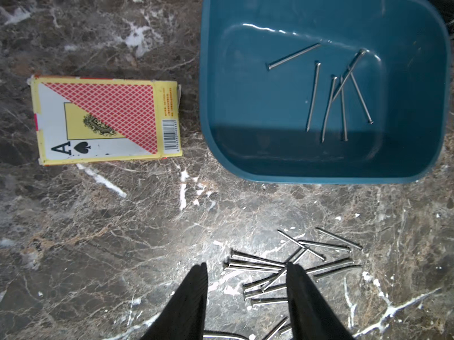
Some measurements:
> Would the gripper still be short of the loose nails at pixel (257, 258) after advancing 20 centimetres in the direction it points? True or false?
false
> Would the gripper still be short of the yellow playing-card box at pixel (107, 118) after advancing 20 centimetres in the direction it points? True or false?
false
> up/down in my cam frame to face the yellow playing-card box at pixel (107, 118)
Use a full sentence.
For the fingers to point right at the yellow playing-card box at pixel (107, 118), the wrist-cam view says move up.
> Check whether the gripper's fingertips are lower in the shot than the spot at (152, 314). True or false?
False.
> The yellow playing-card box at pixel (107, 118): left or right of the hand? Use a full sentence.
From the hand's current position, the yellow playing-card box at pixel (107, 118) is to the left.
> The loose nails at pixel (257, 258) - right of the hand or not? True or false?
true
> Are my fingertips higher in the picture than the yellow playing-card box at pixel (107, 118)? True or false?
False.
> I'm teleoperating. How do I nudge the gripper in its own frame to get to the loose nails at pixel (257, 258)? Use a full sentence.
The fingertips will meet the loose nails at pixel (257, 258) after a gripper-frame move of 1.1 centimetres right, 10.2 centimetres down and 8.9 centimetres forward.
